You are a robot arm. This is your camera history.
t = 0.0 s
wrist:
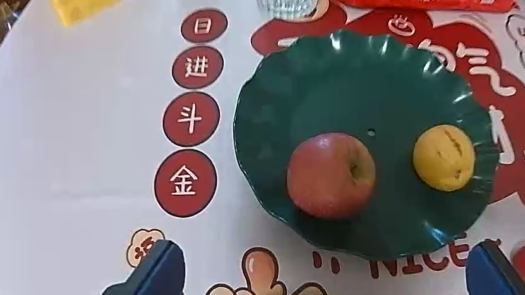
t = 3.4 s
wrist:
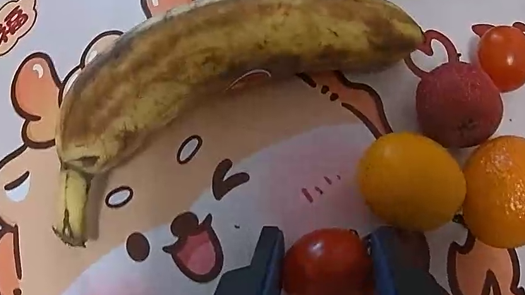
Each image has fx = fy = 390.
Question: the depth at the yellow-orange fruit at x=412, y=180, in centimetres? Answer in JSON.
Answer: {"value_cm": 11.6}

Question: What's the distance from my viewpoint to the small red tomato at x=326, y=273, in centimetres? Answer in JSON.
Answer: {"value_cm": 10.6}

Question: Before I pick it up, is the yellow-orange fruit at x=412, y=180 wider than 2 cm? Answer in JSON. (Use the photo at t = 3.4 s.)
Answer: {"value": true}

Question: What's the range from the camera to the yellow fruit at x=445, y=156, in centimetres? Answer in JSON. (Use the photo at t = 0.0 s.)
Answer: {"value_cm": 29.7}

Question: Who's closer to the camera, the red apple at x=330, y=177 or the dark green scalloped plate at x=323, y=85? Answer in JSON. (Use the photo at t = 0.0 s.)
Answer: {"value": "red apple"}

